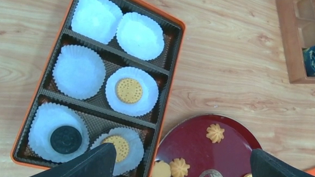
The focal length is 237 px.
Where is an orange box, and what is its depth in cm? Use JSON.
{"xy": [166, 96], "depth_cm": 42.6}
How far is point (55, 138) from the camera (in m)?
0.369
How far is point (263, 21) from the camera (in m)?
0.642
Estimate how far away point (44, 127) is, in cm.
36.3
